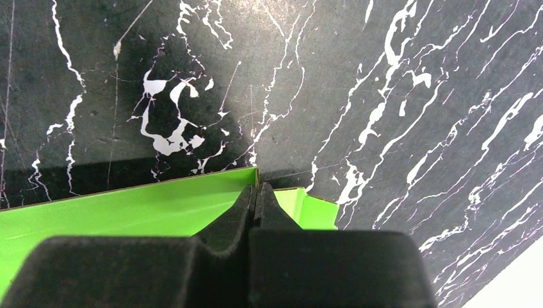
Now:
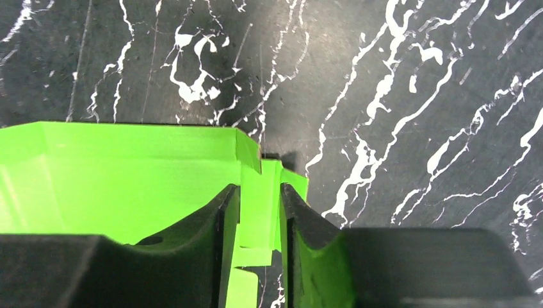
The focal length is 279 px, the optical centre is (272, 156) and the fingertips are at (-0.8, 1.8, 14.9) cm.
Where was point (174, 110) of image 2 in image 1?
[149, 166]
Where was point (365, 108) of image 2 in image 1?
[357, 136]
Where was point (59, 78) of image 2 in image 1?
out of view
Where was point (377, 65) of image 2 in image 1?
[372, 94]
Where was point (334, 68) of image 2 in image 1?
[330, 102]
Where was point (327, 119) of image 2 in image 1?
[320, 151]
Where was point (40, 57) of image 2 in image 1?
out of view
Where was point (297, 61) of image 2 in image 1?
[291, 98]
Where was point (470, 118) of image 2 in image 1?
[447, 132]
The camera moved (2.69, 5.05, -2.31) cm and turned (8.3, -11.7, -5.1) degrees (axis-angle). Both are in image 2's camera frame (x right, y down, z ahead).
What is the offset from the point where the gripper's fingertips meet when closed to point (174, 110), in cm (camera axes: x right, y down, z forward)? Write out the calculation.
Match in image 1: (149, 166)
Lens distortion: small
Without the rotation = (149, 166) rotated by (-8.3, 11.7, 5.1) degrees = (209, 197)
Shift in y = 197 - 110 = 87 px
Pixels from centre = 197 - 156 = 41 px
Depth = (focal length * move down - pixels from centre * move ahead) / shift = (279 * 5.05 - 41 * (-2.31)) / 87 = (1408.95 - (-94.71)) / 87 = 1503.66 / 87 = 17.3 cm
Right of the camera = (x - centre x) * depth / focal length = (174 - 272) * 17.3 / 279 = -6.1 cm
Down from the camera = (y - centre y) * depth / focal length = (110 - 156) * 17.3 / 279 = -2.9 cm
Offset = (right, down, depth) - fingertips = (-6.1, -2.9, 17.3) - (-0.8, 1.8, 14.9) = (-5.3, -4.7, 2.4) cm
Is that point where the fingertips would close? no
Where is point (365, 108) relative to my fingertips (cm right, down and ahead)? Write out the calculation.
Match in image 1: (357, 136)
Lens distortion: small
Without the rotation = (357, 136) rotated by (-8.3, 11.7, 5.1) degrees = (424, 188)
Shift in y = 188 - 108 = 80 px
Pixels from centre = 188 - 156 = 32 px
Depth = (focal length * move down - pixels from centre * move ahead) / shift = (279 * 5.05 - 32 * (-2.31)) / 80 = (1408.95 - (-73.92)) / 80 = 1482.87 / 80 = 18.5 cm
Right of the camera = (x - centre x) * depth / focal length = (365 - 272) * 18.5 / 279 = 6.2 cm
Down from the camera = (y - centre y) * depth / focal length = (108 - 156) * 18.5 / 279 = -3.2 cm
Offset = (right, down, depth) - fingertips = (6.2, -3.2, 18.5) - (-0.8, 1.8, 14.9) = (7.0, -5.0, 3.6) cm
Is that point where the fingertips would close? no
